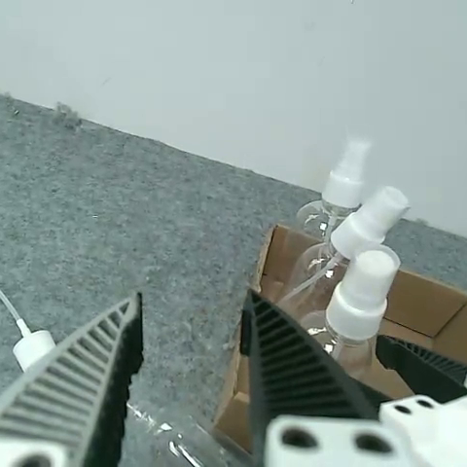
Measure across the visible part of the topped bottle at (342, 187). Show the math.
True size ≈ 6.3 cm
Opposite edges: (310, 234), (367, 154)
Apparent size = √((367 − 310)² + (234 − 154)²) = 98 px
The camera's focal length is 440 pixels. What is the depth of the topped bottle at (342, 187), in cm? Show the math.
Depth = focal length × true size ÷ apparent size = 440 × 6.3 ÷ 98 = 28.3 cm
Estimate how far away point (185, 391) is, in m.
0.274
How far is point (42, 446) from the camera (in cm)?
7.1
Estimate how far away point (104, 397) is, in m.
0.087
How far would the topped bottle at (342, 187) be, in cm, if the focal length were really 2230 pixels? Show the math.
Depth = focal length × true size ÷ apparent size = 2230 × 6.3 ÷ 98 = 143.4 cm
